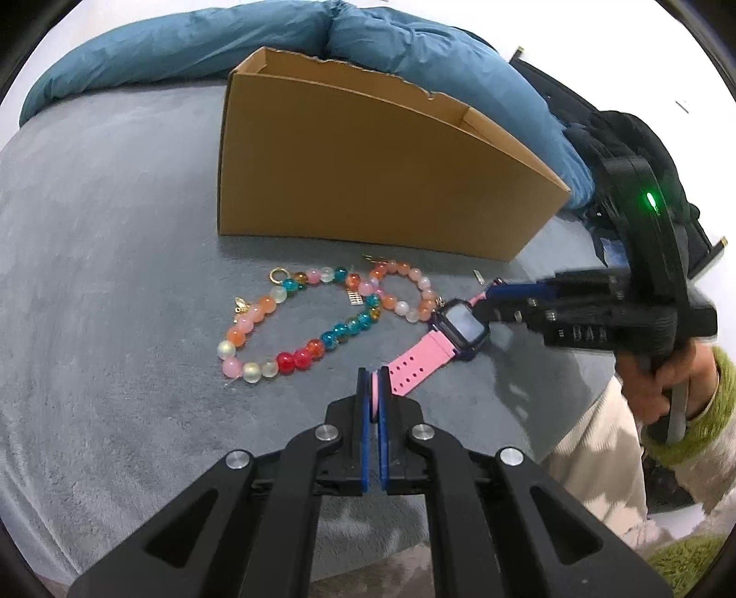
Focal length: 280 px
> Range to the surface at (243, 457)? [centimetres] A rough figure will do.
It's 6 cm away.
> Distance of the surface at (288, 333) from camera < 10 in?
Yes.
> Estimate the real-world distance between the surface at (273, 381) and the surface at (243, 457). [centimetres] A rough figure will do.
7 cm
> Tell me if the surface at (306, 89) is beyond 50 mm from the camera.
Yes.
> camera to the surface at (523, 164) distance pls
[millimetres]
I'd estimate 171 mm.
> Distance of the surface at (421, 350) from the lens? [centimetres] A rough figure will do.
Its depth is about 17 cm.
